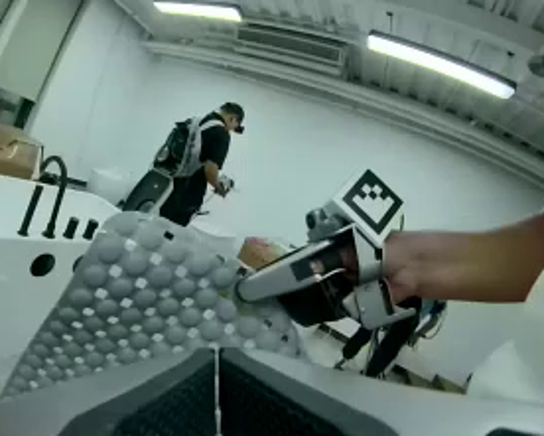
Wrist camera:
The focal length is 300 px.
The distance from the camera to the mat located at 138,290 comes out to 0.27 meters.
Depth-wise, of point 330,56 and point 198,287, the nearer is point 198,287.
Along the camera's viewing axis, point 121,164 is 4.37 meters out.
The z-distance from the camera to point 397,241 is 0.32 meters.
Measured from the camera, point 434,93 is 3.07 meters away.
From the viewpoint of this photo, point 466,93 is 2.78 meters away.
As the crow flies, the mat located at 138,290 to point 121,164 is 4.80 meters.
